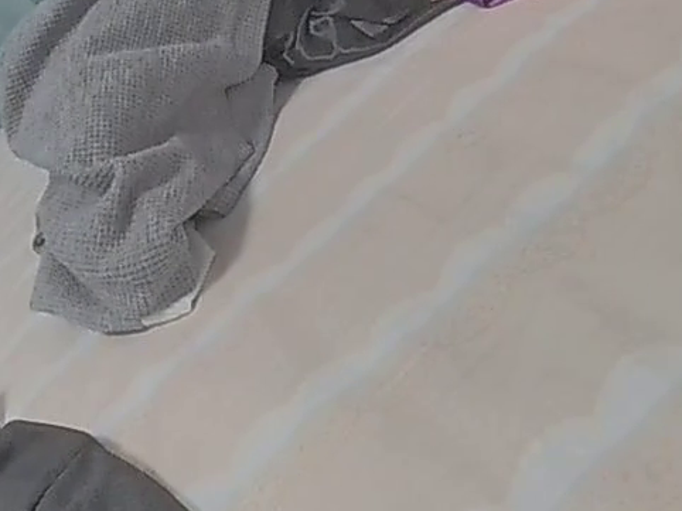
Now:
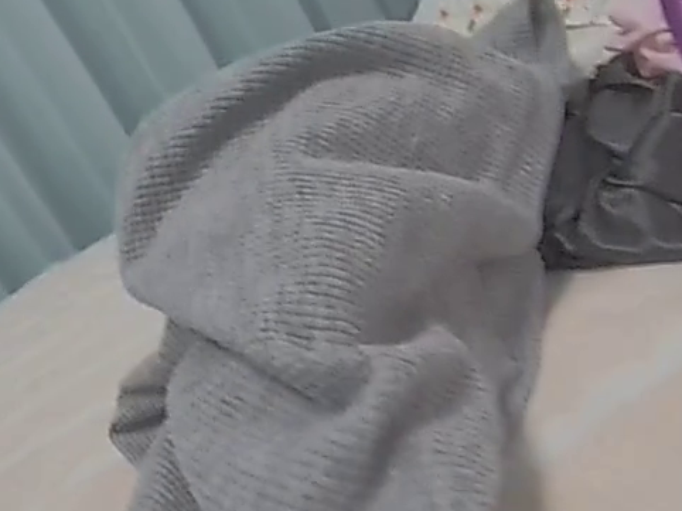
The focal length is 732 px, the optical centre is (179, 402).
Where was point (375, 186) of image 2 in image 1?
[127, 65]
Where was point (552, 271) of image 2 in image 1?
[283, 81]
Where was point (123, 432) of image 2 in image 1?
[42, 244]
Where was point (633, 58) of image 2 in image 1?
out of view
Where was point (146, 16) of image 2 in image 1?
out of view
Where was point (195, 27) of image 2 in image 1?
out of view
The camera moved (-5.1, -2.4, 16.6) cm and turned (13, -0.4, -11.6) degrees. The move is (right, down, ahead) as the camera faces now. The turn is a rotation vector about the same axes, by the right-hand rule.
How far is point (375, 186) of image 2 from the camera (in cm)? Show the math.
Same point in image 1: (127, 65)
Lens distortion: too large to triangulate
Estimated depth ≈ 19.4 cm
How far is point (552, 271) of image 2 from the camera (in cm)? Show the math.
Same point in image 1: (283, 81)
Lens distortion: too large to triangulate
Estimated depth ≈ 26.4 cm
